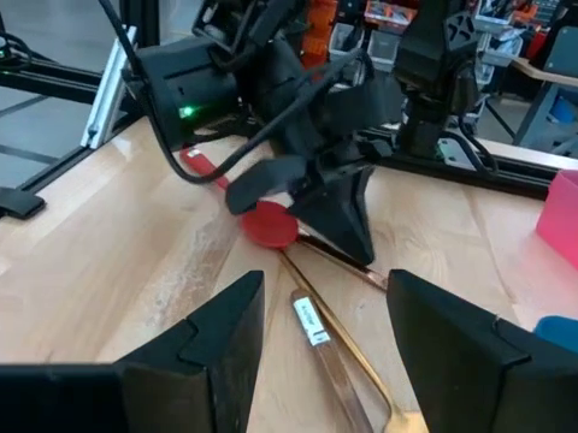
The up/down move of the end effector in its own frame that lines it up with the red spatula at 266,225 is 2.5 inches down.
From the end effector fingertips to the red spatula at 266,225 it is 8.6 inches.
